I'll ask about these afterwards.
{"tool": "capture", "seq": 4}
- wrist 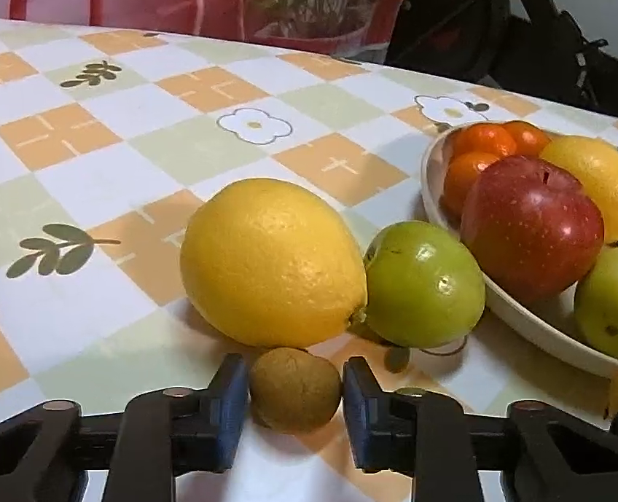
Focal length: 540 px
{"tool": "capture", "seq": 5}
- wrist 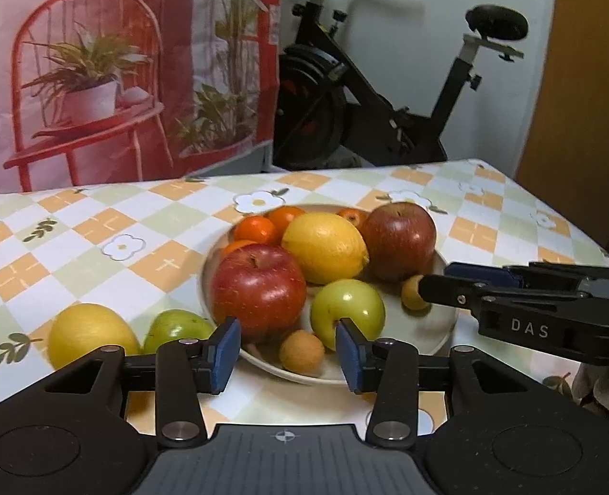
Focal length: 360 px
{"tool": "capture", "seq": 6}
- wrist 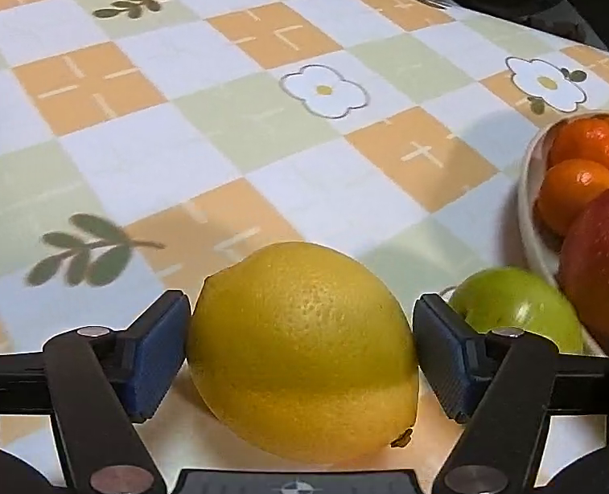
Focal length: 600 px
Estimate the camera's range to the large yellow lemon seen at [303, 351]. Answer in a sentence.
In camera coordinates, the large yellow lemon seen at [303, 351] has a depth of 13.0 cm.

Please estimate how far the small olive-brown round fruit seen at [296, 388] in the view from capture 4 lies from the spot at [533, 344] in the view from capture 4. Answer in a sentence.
A string stretched from the small olive-brown round fruit seen at [296, 388] in the view from capture 4 to the spot at [533, 344] in the view from capture 4 would measure 12.1 cm.

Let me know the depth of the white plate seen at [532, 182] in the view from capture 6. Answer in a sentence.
Measured from the camera, the white plate seen at [532, 182] in the view from capture 6 is 24.6 cm away.

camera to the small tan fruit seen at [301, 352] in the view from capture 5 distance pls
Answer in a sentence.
The small tan fruit seen at [301, 352] in the view from capture 5 appears at a camera distance of 20.1 cm.

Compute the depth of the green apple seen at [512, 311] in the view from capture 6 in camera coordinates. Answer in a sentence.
The distance from the camera to the green apple seen at [512, 311] in the view from capture 6 is 17.3 cm.

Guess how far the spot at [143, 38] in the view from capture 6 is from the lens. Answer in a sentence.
The distance between the camera and the spot at [143, 38] in the view from capture 6 comes out to 28.6 cm.

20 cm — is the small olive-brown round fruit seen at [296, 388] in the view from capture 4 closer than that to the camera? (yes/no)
yes

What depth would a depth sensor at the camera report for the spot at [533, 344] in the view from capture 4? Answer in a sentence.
The z-distance from the camera to the spot at [533, 344] in the view from capture 4 is 21.8 cm.

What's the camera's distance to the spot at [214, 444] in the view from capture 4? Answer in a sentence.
The distance between the camera and the spot at [214, 444] in the view from capture 4 comes out to 9.8 cm.

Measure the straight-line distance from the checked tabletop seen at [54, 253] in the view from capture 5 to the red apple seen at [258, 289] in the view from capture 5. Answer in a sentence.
Taking depth into account, the checked tabletop seen at [54, 253] in the view from capture 5 and the red apple seen at [258, 289] in the view from capture 5 are 24.0 cm apart.

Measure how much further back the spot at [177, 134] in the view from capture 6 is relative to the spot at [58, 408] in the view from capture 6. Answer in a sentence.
How much farther the spot at [177, 134] in the view from capture 6 is than the spot at [58, 408] in the view from capture 6 from the camera: 17.1 cm.

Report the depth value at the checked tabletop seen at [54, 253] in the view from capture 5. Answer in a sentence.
The estimated depth of the checked tabletop seen at [54, 253] in the view from capture 5 from the camera is 29.3 cm.

